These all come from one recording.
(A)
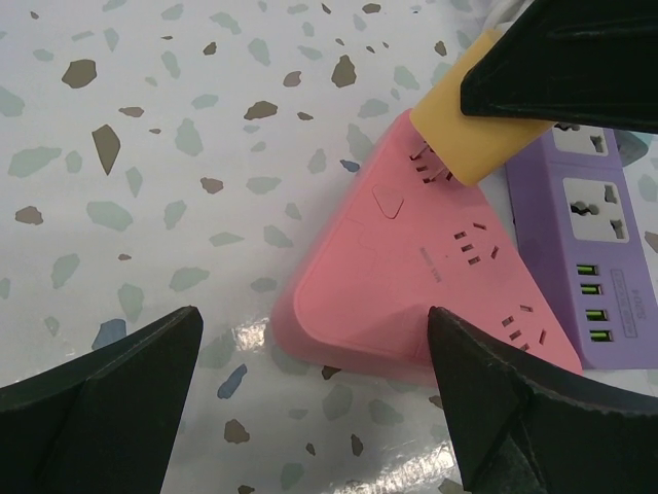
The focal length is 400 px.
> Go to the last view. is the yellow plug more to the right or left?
right
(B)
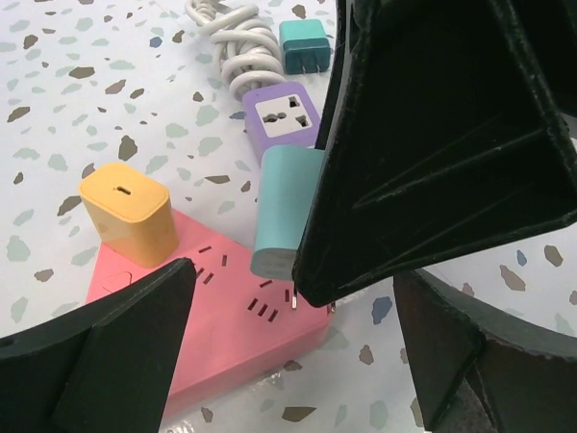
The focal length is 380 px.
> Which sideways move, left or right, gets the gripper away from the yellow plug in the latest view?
right
